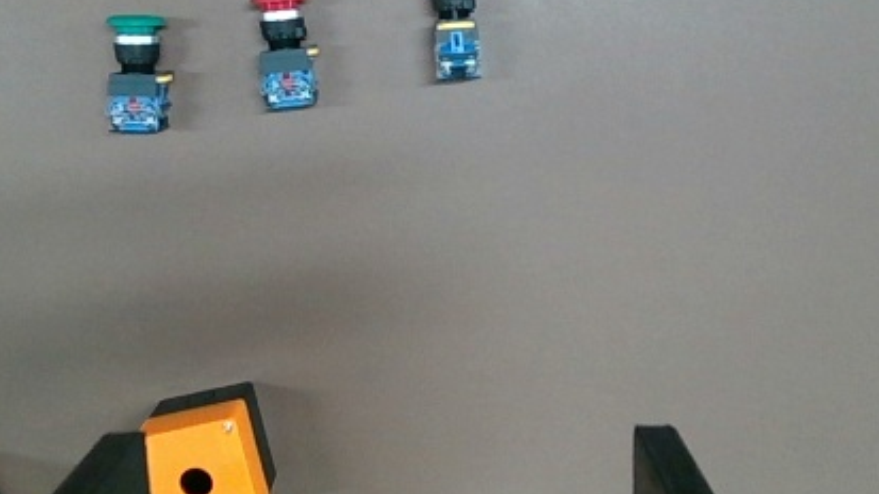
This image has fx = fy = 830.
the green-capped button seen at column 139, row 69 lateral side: Left.
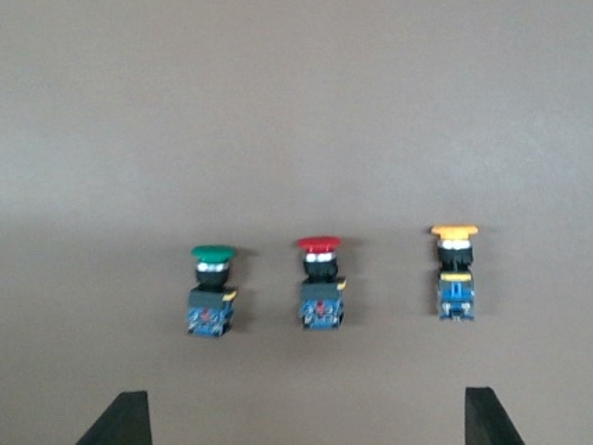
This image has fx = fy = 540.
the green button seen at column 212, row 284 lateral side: Left.
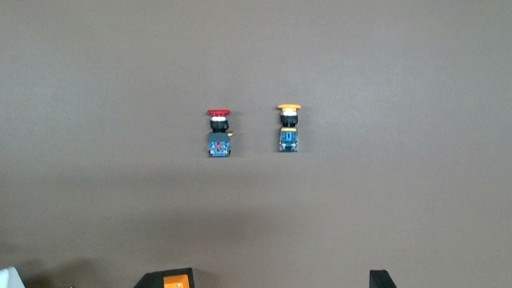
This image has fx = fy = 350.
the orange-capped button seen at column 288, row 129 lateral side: Right.
